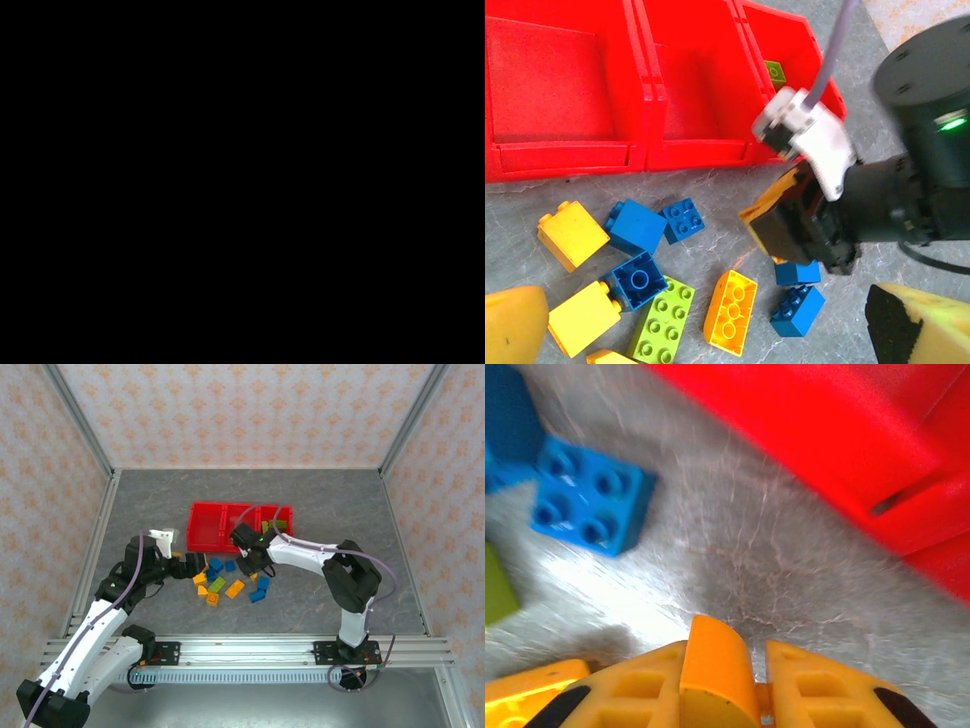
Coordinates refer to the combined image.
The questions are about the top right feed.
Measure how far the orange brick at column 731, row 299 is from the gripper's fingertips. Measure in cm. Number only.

20.6

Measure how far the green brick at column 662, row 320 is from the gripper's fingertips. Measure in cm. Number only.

17.7

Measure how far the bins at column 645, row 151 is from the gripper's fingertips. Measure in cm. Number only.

19.2

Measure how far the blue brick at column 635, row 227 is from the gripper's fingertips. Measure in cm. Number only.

17.1

